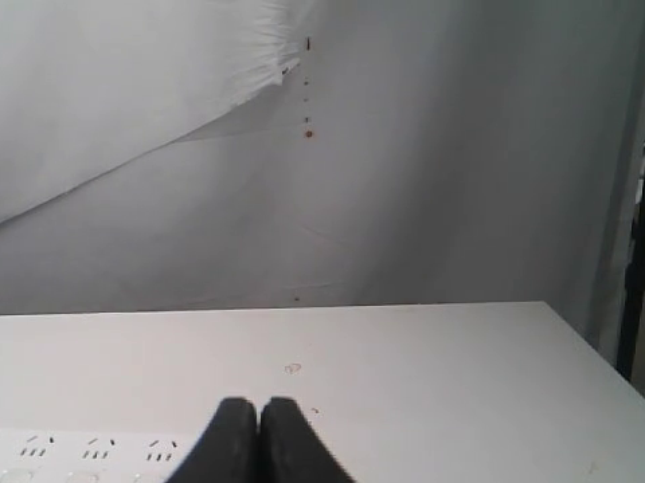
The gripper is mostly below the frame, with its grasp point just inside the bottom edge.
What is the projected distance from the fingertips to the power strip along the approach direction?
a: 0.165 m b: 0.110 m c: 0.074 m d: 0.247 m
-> d
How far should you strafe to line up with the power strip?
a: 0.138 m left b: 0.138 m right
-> a
